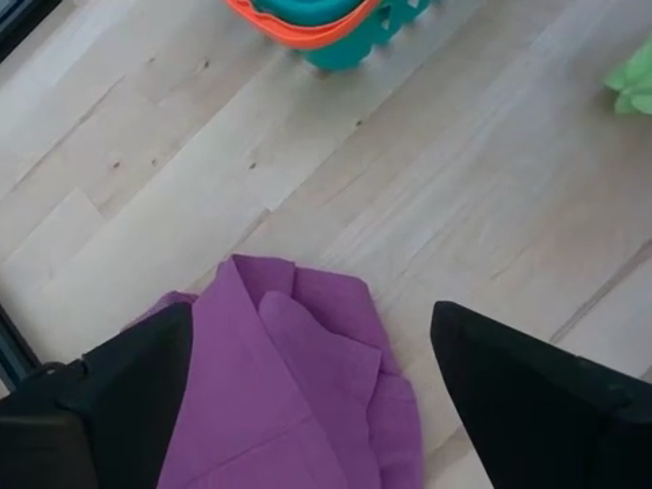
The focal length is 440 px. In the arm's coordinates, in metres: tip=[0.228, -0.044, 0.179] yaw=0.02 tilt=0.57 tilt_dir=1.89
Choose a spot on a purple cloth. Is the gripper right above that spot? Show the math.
Purple cloth: at (292, 359)
Where the gripper would land: (344, 330)
Gap right in the image: about -0.026 m
Gap up in the image: about -0.015 m
Image right, in the arm's axes = (cos(yaw), sin(yaw)) = (cos(0.02), sin(0.02)) = (1.000, 0.020)
Image up, in the arm's axes = (-sin(yaw), cos(yaw)) = (-0.020, 1.000)
Move = gap right * image right + gap up * image up = -0.026 * (1.000, 0.020) + (-0.015) * (-0.020, 1.000) = (-0.026, -0.016) m
Target = tip + move = (0.228, -0.044) + (-0.026, -0.016) = (0.202, -0.060) m
Length of the move = sqrt((-0.026)^2 + (-0.016)^2) = 0.031 m
Lined up (within 0.02 m)? 0.031 >= 0.02, so no
